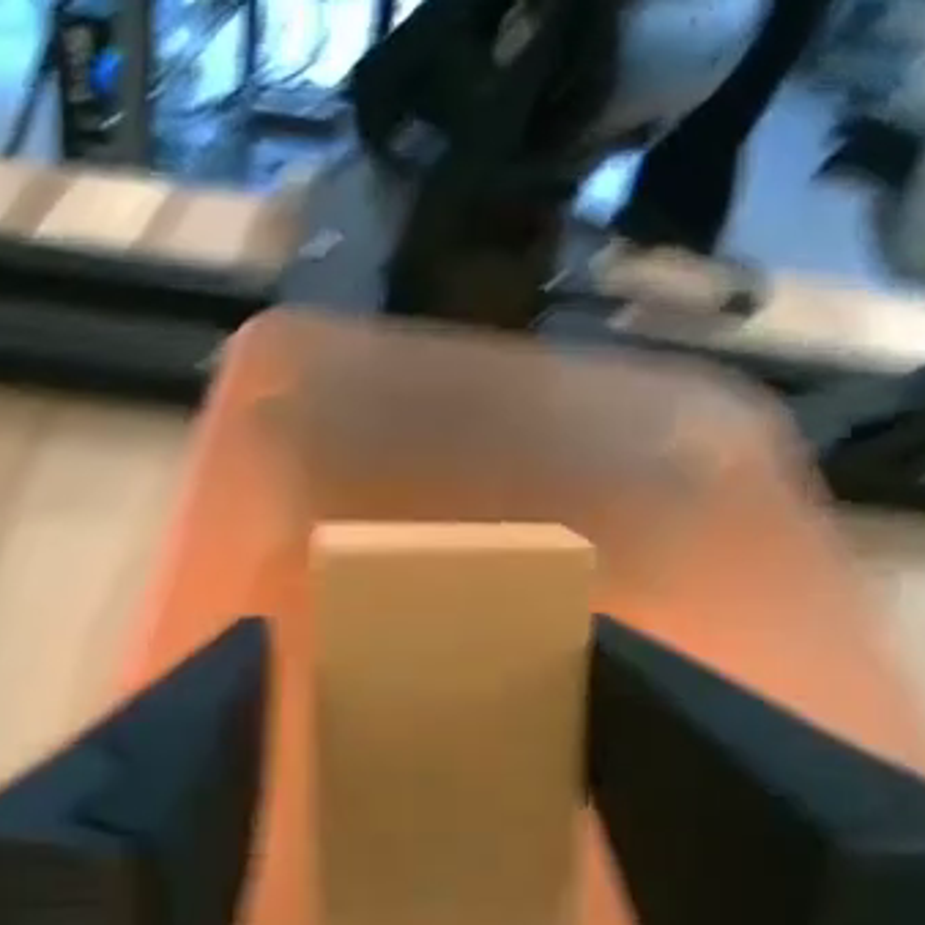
Could you tell me how far to the left or right the orange block located at (455,723) is from the fingers? 3 mm to the right
